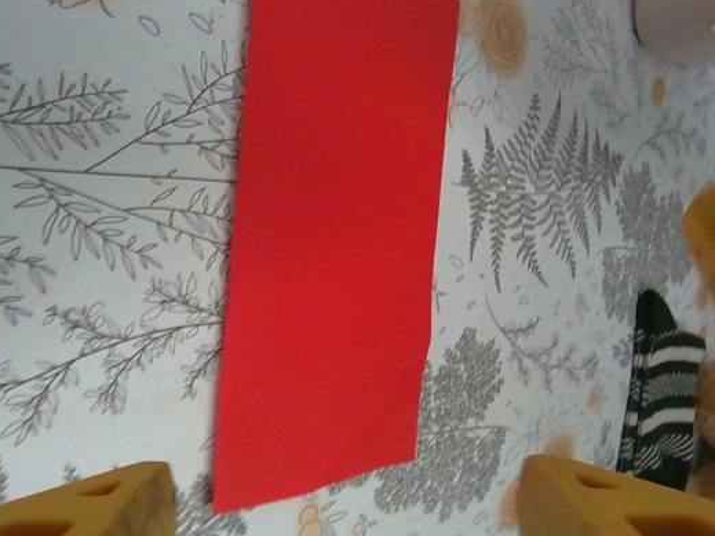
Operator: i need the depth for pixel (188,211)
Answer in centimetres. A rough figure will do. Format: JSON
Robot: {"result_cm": 16}
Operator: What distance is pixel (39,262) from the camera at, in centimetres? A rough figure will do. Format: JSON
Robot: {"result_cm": 13}
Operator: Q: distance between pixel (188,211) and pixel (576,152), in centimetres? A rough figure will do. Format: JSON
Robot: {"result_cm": 23}
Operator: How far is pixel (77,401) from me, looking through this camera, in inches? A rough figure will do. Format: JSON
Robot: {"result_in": 6}
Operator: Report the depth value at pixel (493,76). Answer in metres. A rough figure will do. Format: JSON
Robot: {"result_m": 0.25}
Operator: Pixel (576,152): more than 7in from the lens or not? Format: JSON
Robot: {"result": true}
